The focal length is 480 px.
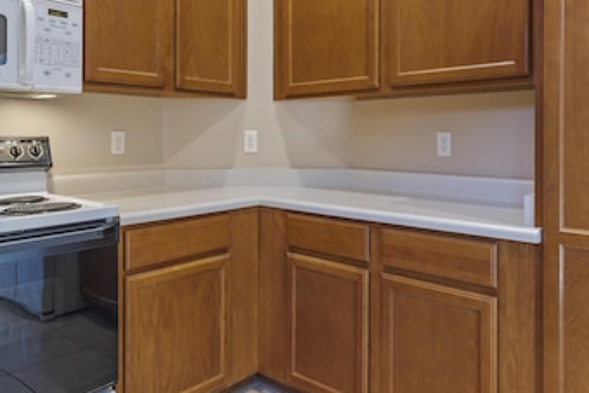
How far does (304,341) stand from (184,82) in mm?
1335

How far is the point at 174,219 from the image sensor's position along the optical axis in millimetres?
1971

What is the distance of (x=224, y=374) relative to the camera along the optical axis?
2.24 metres

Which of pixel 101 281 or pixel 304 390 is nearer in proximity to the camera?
pixel 101 281

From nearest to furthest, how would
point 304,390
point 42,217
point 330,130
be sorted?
point 42,217 < point 304,390 < point 330,130

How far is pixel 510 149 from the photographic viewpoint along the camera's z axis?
6.97 ft

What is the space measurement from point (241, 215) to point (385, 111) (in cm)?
95

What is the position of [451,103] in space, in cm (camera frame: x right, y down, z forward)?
(75, -46, 229)

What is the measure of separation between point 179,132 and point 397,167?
1232 mm

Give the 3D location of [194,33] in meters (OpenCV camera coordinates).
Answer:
(-0.50, -0.82, 2.33)

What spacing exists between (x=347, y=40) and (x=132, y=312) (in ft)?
4.95

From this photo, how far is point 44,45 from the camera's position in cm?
175

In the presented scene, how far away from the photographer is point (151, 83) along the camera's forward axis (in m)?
2.17

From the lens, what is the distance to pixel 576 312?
150cm

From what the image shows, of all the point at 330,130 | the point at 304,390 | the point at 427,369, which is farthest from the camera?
the point at 330,130

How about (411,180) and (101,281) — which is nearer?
(101,281)

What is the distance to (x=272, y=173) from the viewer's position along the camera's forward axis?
9.21 feet

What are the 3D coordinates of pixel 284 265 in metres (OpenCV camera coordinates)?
(-0.05, 0.31, 2.26)

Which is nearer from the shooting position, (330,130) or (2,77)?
(2,77)

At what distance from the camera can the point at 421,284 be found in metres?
1.82

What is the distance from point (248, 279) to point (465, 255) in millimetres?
1007

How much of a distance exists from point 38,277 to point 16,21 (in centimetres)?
92

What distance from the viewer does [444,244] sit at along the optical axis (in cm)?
174
